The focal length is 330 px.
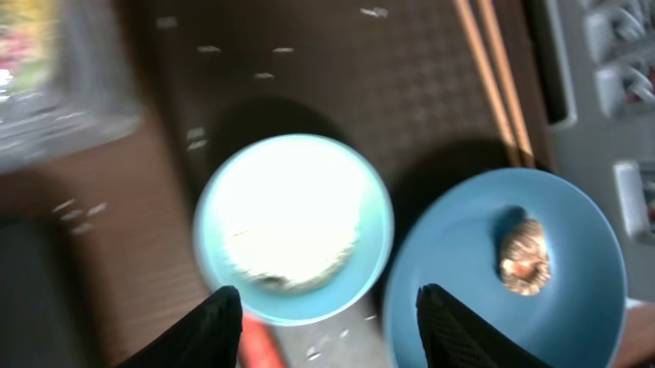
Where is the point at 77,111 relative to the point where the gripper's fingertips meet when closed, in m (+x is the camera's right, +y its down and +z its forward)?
(-0.112, -0.066, 0.051)

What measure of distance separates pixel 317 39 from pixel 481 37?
0.14 metres

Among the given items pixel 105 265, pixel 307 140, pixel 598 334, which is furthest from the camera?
pixel 598 334

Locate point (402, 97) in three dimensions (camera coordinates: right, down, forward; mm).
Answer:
(58, -70, 267)

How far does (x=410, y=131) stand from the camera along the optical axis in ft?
0.88

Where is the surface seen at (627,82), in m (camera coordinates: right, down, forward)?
(0.205, -0.071, 0.227)

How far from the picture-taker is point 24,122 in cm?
13.9

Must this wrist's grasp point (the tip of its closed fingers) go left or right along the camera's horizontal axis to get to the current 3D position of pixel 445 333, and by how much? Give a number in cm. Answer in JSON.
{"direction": "right", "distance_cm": 2.7}

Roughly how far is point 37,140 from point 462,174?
286 millimetres

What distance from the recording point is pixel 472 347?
0.06 metres

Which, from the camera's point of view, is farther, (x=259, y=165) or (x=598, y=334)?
(x=598, y=334)

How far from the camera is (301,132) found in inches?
9.91

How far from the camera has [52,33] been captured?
7.57 inches

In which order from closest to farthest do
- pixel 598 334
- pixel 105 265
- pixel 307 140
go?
pixel 307 140
pixel 105 265
pixel 598 334

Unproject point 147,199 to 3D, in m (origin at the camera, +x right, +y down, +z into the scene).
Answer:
(-0.128, 0.011, 0.233)

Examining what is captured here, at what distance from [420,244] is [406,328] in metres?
0.06

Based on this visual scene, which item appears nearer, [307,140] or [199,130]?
[307,140]

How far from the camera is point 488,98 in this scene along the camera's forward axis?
0.919ft

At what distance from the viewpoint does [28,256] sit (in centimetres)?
21.4

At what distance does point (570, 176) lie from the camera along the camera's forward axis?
0.28 m

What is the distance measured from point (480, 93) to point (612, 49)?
3.46 inches

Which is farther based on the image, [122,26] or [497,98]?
[497,98]

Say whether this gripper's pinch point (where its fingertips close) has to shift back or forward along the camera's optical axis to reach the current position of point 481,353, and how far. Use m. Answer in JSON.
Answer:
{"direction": "back", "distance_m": 0.036}

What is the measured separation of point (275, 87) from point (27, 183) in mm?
178

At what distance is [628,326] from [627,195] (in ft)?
0.57

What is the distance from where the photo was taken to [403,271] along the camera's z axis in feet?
0.82

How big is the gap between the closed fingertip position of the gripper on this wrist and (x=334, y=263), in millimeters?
146
